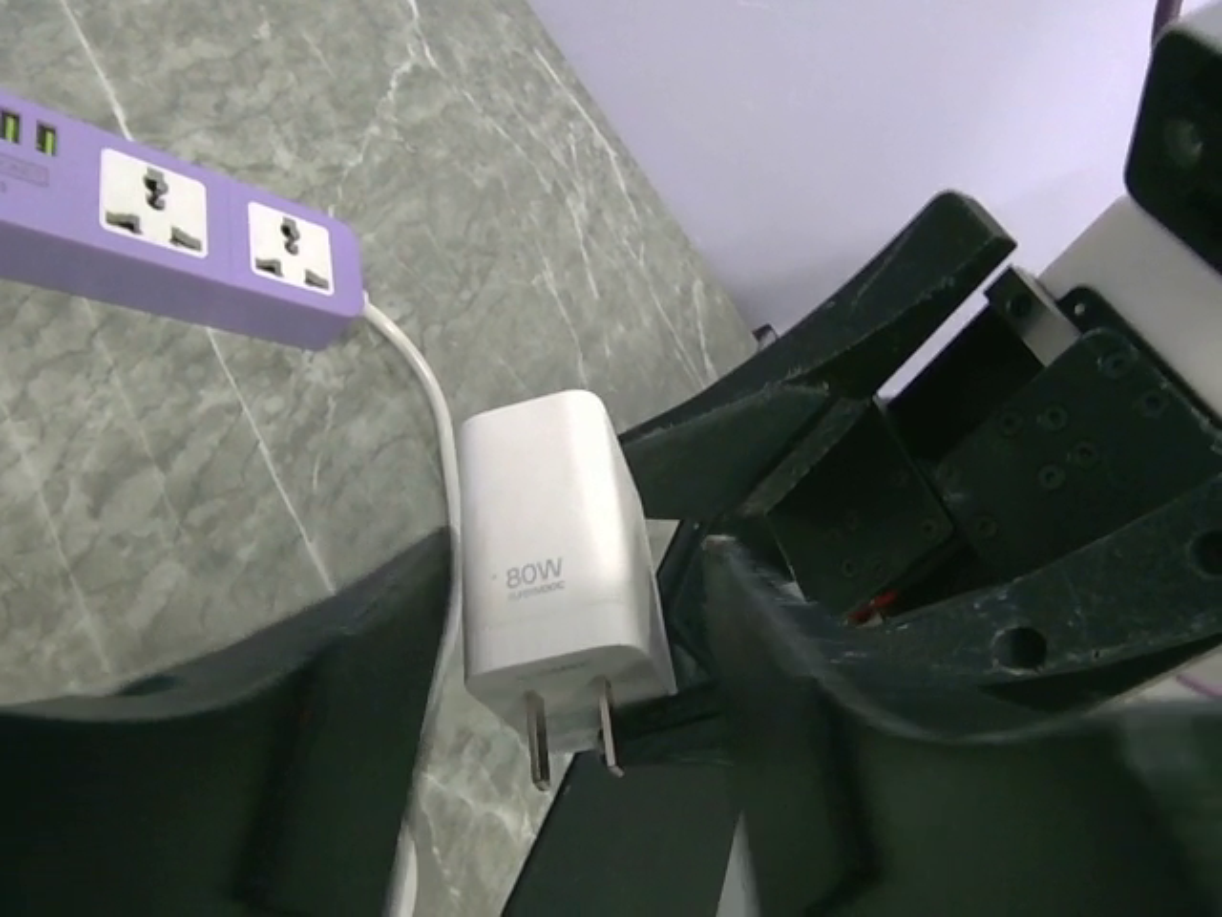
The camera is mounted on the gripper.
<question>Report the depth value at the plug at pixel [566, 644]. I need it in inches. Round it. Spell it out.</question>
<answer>Five inches.</answer>
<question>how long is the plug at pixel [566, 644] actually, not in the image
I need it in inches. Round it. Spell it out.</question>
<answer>Three inches.</answer>
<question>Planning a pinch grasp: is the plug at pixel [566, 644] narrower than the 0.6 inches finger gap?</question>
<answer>No.</answer>
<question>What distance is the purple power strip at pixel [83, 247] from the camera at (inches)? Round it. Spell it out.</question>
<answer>Nine inches.</answer>
